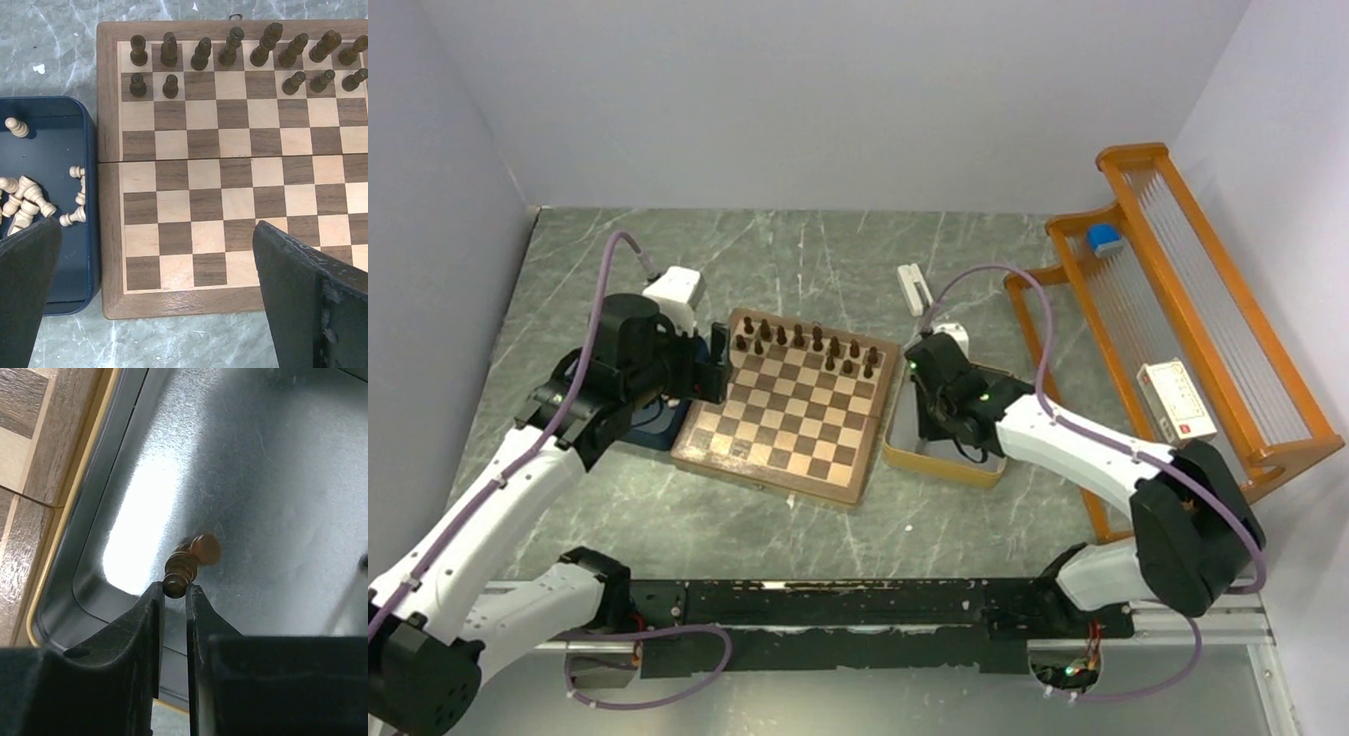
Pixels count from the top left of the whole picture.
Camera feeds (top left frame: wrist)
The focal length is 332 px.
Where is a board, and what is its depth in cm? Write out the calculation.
Position in the image: (244, 161)
Endpoints: (242, 22), (254, 310)
Size in pixels = sqrt((254 - 242)**2 + (310 - 22)**2) = 288 px
Real size ~ 28.4 cm
Depth = focal length * real size / size in pixels = 332 * 28.4 / 288 = 32.7 cm
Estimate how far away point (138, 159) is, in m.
0.314
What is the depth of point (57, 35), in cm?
35.0
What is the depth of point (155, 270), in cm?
30.3
